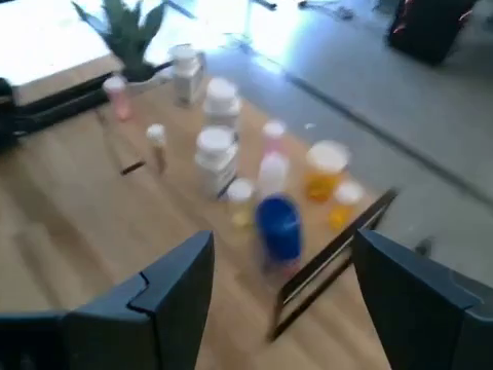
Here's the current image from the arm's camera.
Is the bottles at pixel (279, 228) inside 410 mm of the manipulator's finger tips?
A: No B: Yes
Answer: B
